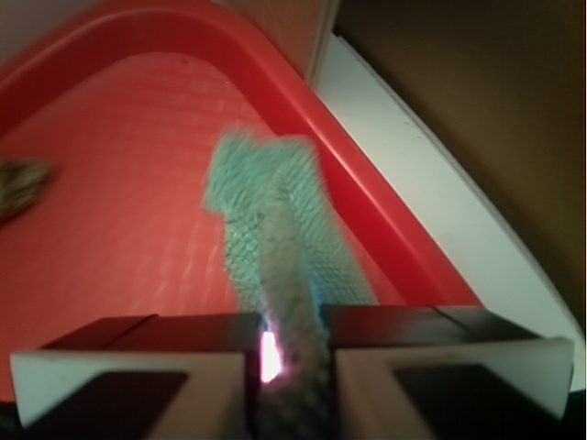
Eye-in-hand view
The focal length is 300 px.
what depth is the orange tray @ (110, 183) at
About 0.122 m
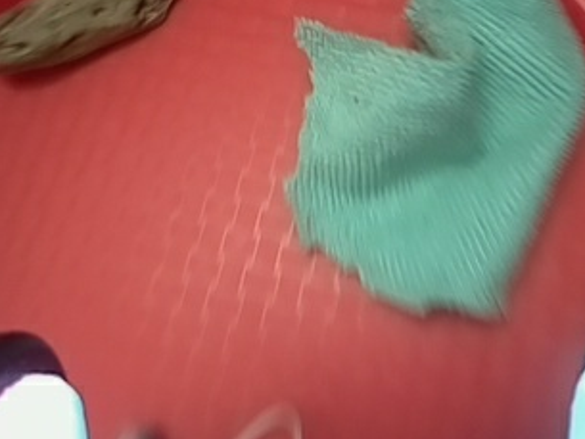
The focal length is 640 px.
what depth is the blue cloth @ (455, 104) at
About 0.157 m
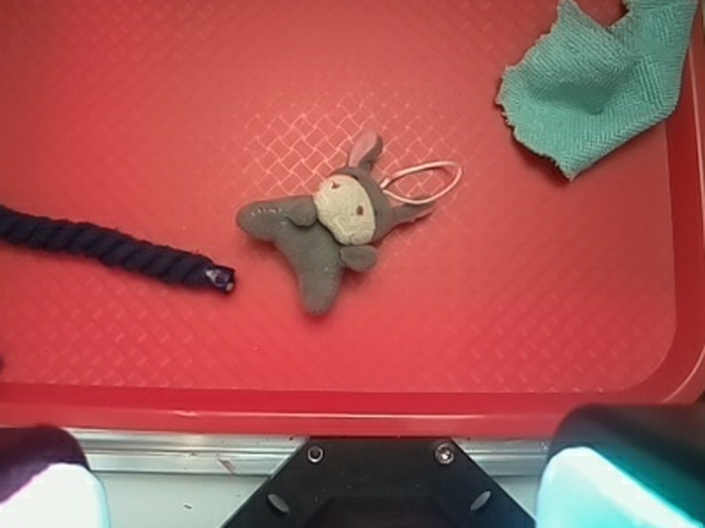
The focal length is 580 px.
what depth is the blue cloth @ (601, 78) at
About 0.286 m
